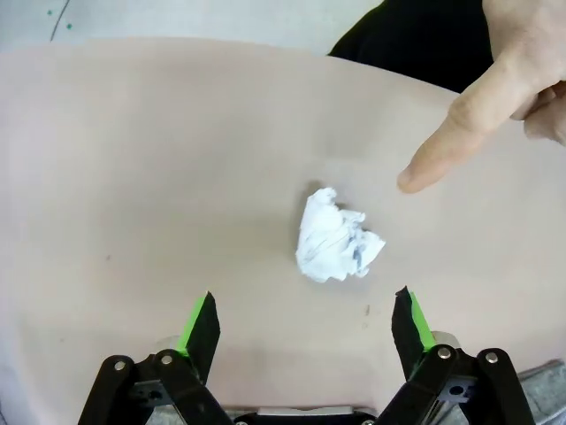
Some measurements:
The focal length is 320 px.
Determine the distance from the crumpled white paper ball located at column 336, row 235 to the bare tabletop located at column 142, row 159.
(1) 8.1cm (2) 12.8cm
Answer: 2
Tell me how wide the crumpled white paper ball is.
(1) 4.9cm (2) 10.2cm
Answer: 1
